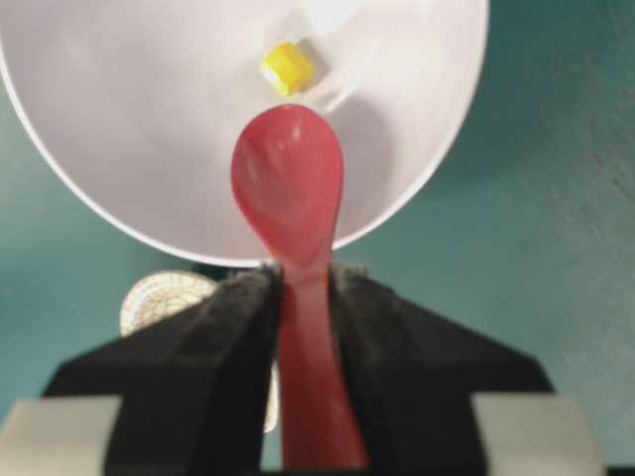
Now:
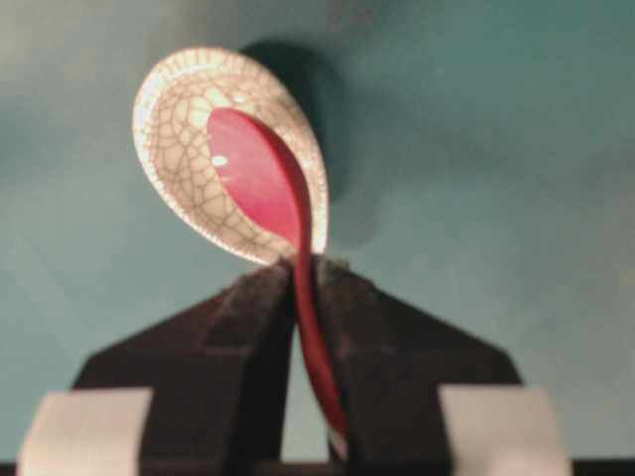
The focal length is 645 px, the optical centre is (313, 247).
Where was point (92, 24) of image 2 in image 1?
[84, 221]
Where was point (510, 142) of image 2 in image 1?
hidden
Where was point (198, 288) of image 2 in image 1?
hidden
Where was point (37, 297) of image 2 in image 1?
hidden
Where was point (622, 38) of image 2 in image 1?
[516, 260]
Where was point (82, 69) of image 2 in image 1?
[77, 253]
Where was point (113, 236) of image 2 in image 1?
hidden
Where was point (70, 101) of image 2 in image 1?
[69, 275]
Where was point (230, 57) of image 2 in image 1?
[196, 281]
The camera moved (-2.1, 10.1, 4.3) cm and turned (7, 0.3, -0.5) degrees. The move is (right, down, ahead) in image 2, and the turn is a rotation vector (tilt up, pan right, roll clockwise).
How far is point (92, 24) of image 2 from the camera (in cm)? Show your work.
Match in image 1: (84, 221)
Lens distortion: small
Without the rotation = (84, 221) rotated by (-7, -0.3, 0.5) degrees = (80, 298)
Shift in y = 298 − 24 = 274 px
Pixels from centre = 298 − 247 = 51 px
Depth = (focal length × move down − pixels from centre × move ahead) / shift = (645 × 10.1 − 51 × 4.3) / 274 = (6514.5 − 219.3) / 274 = 6295.2 / 274 = 23.0 cm
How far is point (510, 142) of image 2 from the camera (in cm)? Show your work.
Match in image 1: hidden, so can't triangulate
Estimated depth ≈ 21.7 cm
